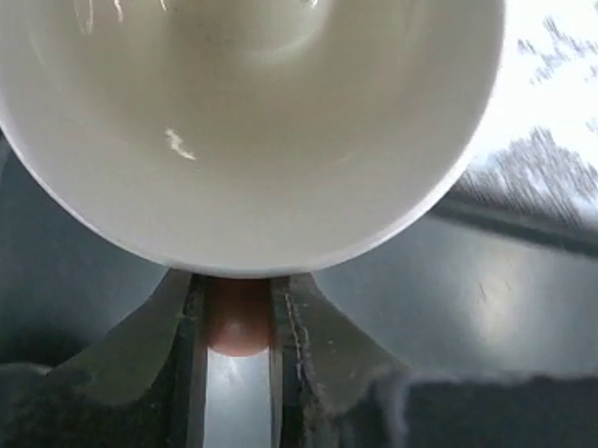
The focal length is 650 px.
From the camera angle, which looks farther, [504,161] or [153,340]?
[504,161]

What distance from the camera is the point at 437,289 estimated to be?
32.6 centimetres

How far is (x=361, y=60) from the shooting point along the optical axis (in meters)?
0.131

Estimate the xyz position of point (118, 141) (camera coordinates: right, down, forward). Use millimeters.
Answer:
(-34, -15, 118)

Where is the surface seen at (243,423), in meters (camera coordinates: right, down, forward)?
(-0.029, 0.100, 0.332)

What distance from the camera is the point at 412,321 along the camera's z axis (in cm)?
32.9

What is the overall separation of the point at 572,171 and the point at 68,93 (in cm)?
27.0

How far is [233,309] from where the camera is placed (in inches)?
5.18

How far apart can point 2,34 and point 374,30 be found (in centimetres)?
7.0

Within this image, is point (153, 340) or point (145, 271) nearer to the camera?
point (153, 340)

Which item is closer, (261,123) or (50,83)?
(50,83)

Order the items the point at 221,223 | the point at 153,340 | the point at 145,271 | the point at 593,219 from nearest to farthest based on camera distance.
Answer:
the point at 153,340 → the point at 221,223 → the point at 145,271 → the point at 593,219

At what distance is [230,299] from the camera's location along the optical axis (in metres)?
0.131

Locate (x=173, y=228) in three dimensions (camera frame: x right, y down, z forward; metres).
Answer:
(-0.022, 0.001, 0.114)

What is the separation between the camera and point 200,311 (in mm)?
103

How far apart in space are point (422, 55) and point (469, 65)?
0.012 m

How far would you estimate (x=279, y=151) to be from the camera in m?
0.129

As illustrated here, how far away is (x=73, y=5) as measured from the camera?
0.374ft

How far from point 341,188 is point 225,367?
22.3 centimetres

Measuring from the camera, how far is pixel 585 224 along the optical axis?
32.7 cm

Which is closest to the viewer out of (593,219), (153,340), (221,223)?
(153,340)

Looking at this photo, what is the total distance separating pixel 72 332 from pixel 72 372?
25.2cm

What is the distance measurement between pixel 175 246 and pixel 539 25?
25.1 cm
